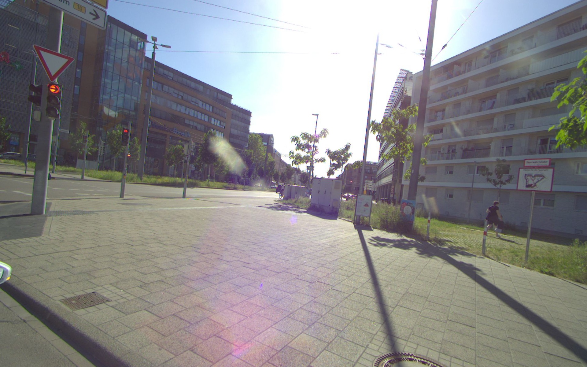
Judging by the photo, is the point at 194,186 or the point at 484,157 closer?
the point at 194,186

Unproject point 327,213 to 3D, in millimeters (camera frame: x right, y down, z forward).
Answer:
(1791, 1138, 16453)

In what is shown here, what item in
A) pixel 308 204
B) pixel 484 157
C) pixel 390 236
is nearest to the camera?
pixel 390 236

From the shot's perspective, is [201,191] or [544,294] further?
[201,191]

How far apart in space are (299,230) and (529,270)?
229 inches

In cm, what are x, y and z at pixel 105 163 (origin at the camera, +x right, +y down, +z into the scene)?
(-3956, -568, 6297)

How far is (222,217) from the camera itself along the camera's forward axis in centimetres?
1067

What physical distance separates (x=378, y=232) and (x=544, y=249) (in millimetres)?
6671

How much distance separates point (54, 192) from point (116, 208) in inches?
220

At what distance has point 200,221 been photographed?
9.17 m

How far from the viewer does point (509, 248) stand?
1055cm

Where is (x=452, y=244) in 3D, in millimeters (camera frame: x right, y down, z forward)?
(5079, 1645, 9709)

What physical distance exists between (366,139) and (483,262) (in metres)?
6.90

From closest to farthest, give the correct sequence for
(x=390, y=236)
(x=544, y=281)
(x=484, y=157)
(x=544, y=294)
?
1. (x=544, y=294)
2. (x=544, y=281)
3. (x=390, y=236)
4. (x=484, y=157)

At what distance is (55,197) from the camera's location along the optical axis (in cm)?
1197

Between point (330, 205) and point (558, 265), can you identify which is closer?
point (558, 265)

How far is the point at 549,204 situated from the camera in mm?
30108

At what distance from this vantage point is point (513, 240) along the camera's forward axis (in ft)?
47.2

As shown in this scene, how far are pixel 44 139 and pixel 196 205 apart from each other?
5562cm

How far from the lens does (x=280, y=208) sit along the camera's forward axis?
17.5 metres

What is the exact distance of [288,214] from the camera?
14028 mm

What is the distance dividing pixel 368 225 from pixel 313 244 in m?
5.84

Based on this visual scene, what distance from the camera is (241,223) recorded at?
965 cm
